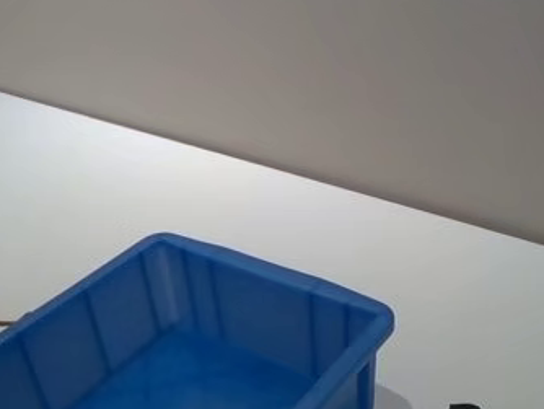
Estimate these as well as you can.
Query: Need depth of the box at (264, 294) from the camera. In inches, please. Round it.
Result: 15 inches.
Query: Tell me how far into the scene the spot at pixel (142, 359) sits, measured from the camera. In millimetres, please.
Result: 420 millimetres.
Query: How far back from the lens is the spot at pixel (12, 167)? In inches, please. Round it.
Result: 28 inches.
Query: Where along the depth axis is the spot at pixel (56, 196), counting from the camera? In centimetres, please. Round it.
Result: 65 centimetres.
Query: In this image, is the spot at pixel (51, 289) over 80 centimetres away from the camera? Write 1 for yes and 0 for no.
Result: 0
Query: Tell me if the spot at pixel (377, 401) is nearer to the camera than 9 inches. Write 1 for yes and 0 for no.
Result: 0
